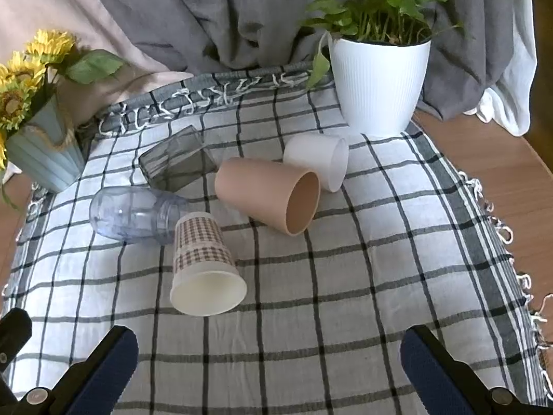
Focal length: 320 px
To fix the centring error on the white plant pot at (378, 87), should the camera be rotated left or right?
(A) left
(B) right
(B) right
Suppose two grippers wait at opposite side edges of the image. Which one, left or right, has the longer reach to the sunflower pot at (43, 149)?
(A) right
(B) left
(A) right
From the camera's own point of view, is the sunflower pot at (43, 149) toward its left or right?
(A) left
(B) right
(A) left
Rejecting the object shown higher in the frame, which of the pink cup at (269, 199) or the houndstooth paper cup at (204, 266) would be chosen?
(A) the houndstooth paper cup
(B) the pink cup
(A) the houndstooth paper cup
